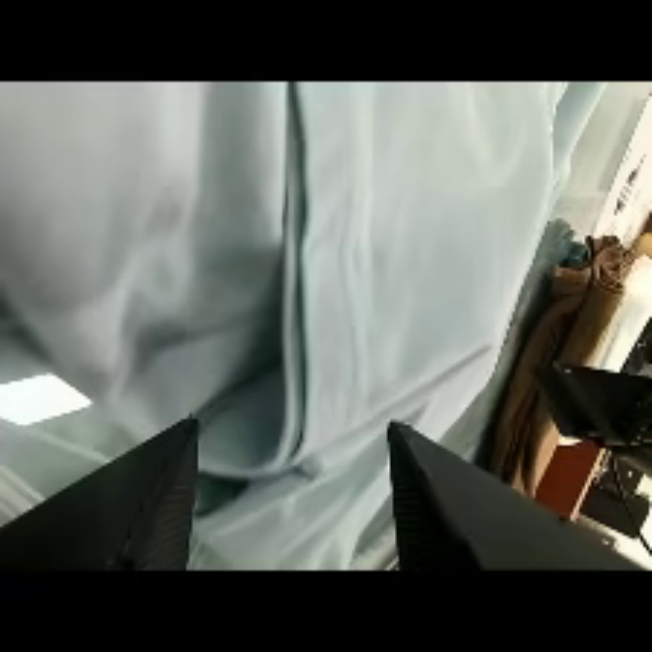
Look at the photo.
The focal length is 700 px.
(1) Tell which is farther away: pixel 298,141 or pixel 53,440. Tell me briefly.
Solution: It would be pixel 298,141.
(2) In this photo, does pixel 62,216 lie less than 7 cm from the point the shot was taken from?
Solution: No
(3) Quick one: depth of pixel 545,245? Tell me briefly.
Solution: Depth: 60.4 cm.
